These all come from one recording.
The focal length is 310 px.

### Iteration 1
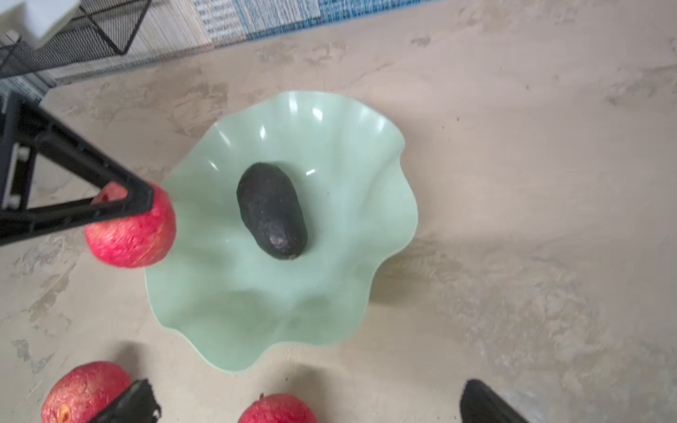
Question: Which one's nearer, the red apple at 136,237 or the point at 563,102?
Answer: The red apple at 136,237.

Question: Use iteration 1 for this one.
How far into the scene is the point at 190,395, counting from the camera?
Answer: 24.5 centimetres.


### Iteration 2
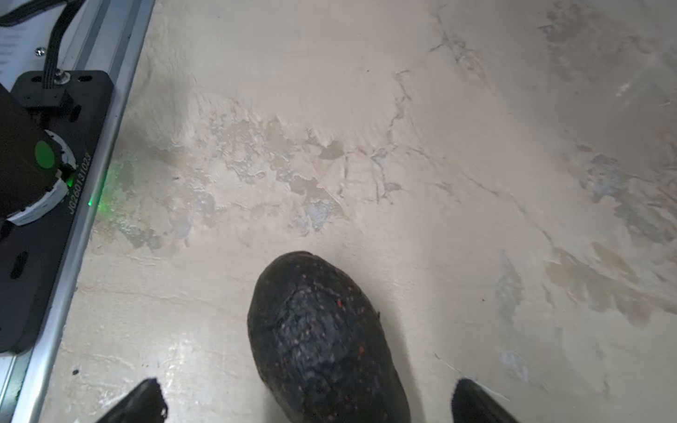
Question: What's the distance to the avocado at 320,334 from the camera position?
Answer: 11.5 centimetres.

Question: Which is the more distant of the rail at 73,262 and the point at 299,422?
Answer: The rail at 73,262.

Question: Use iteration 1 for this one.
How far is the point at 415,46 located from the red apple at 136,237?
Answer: 35.3 centimetres.

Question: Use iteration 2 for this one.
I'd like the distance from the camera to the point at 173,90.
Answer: 24.4 centimetres.

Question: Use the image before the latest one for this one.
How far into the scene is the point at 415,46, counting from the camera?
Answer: 38.5 centimetres.

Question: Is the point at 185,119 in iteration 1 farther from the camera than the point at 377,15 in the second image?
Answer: Yes.

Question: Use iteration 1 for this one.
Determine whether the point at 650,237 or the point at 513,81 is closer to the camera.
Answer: The point at 650,237.

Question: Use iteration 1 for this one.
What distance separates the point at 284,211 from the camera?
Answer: 25.5 centimetres.

